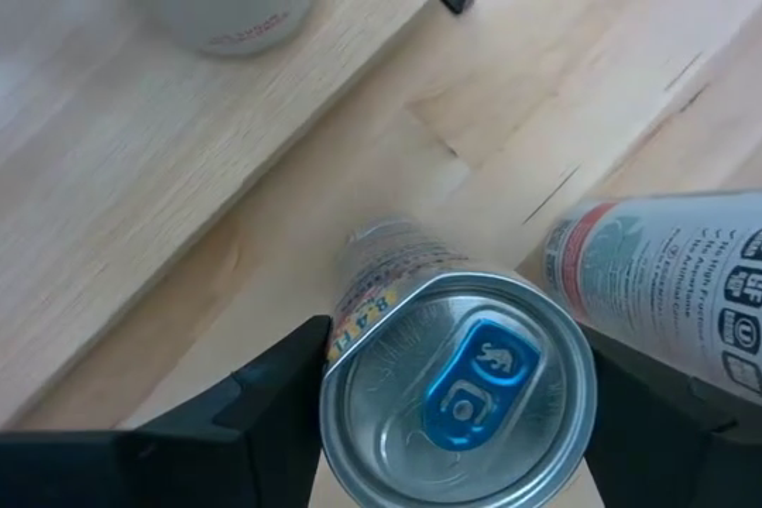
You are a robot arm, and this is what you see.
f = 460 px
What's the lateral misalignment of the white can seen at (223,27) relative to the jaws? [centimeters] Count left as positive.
+7.5

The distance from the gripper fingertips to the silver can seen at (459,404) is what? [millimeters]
26

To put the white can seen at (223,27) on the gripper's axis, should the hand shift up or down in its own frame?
up

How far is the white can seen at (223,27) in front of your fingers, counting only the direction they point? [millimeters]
82

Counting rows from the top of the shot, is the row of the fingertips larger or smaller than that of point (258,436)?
smaller

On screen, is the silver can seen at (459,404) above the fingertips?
no

